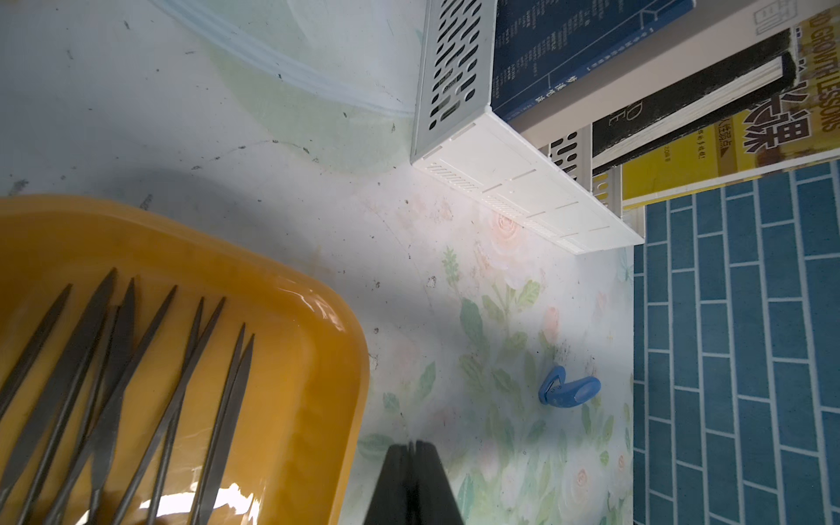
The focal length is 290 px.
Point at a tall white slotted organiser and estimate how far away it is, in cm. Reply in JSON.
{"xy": [468, 148], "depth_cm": 24.6}
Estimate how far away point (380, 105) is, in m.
0.26
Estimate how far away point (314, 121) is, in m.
0.23
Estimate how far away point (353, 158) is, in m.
0.24
